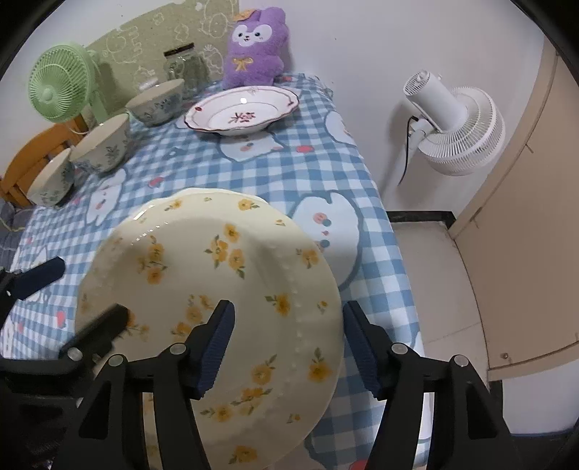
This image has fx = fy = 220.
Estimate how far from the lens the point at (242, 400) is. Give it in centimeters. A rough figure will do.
about 11 centimeters

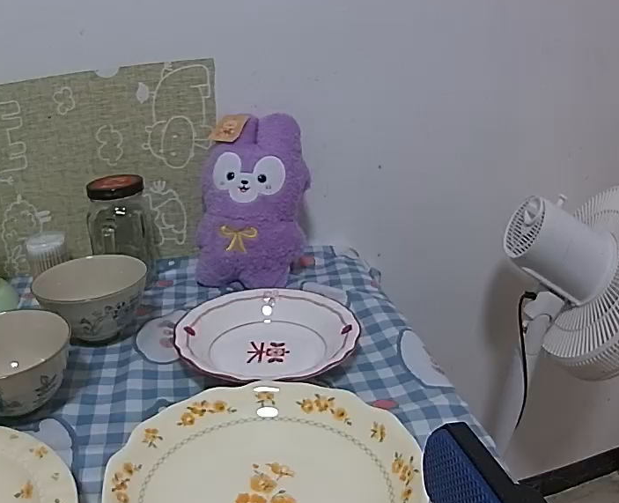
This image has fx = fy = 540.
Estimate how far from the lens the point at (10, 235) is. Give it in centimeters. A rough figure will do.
about 69 centimeters

